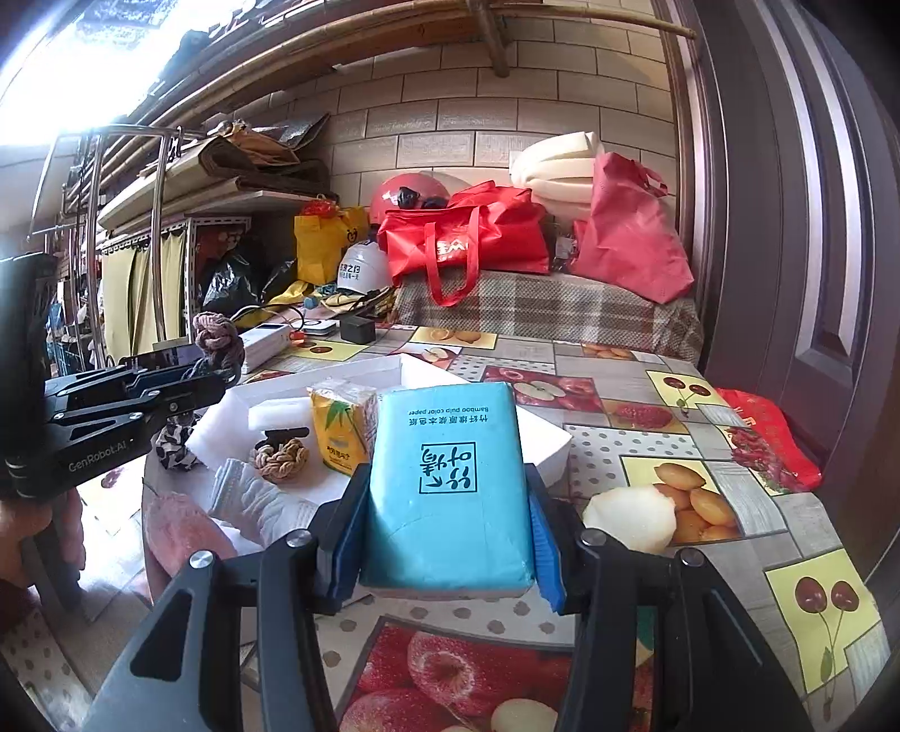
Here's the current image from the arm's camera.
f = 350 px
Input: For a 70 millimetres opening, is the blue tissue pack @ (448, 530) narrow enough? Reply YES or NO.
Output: YES
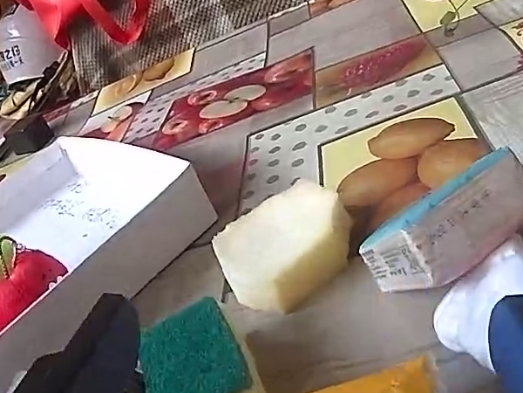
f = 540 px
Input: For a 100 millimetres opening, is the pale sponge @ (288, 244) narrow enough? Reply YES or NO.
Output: YES
